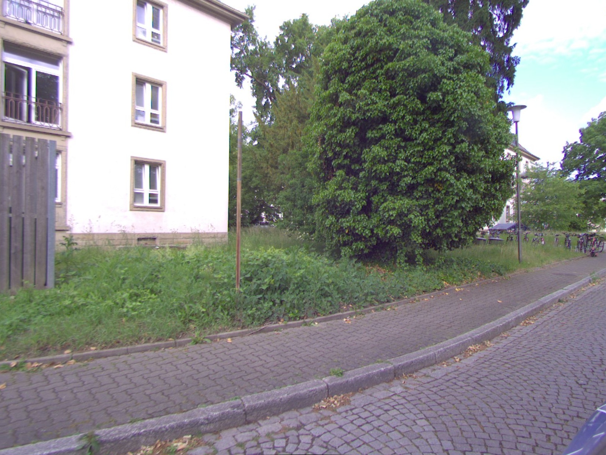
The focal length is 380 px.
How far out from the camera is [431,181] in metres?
8.65

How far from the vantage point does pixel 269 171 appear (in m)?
20.0

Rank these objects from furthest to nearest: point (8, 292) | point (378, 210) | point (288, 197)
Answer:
point (288, 197)
point (378, 210)
point (8, 292)

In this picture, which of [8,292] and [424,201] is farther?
[424,201]

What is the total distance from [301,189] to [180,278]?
760 cm

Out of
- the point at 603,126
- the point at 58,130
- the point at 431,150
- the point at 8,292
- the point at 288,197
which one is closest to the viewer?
the point at 8,292

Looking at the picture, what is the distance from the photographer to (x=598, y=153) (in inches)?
1975

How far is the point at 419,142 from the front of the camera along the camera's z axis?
8.39m

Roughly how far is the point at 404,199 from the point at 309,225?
4.55 metres

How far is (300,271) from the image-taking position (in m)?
5.93

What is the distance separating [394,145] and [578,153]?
198 feet

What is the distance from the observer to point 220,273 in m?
5.56

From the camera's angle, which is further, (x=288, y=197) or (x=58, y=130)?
(x=58, y=130)

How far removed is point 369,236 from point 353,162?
1.85 meters

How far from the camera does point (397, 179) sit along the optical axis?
8.64 m

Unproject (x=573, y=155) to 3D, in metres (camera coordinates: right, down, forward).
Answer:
(40.77, -10.45, 56.11)

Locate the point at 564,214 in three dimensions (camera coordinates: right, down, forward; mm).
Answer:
(30807, -1485, 43858)

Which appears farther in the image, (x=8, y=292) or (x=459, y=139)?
(x=459, y=139)

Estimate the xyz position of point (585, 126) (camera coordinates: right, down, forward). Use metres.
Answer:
(41.25, -14.19, 54.23)

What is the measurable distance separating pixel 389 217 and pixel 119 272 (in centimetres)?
556

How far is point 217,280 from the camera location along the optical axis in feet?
19.1

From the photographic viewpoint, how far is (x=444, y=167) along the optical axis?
8.39 metres

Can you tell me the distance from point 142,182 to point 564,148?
63.1 metres
